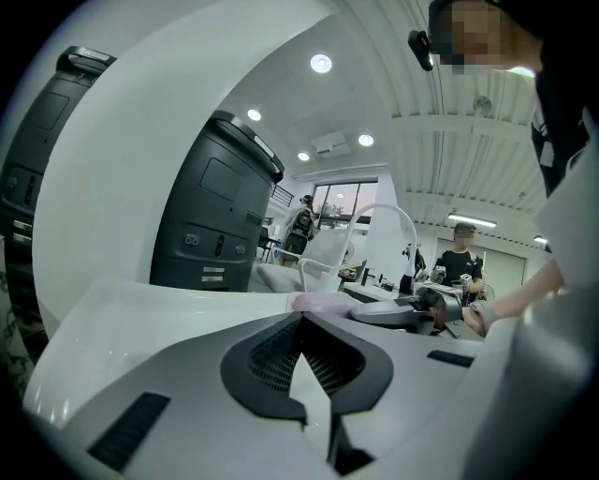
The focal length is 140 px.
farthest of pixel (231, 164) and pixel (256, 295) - Pixel (231, 164)
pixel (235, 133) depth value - 44.3 centimeters
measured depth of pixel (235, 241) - 59.5 centimeters
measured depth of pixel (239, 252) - 62.4 centimeters
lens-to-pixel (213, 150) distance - 42.0 centimeters
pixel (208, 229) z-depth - 47.4 centimeters
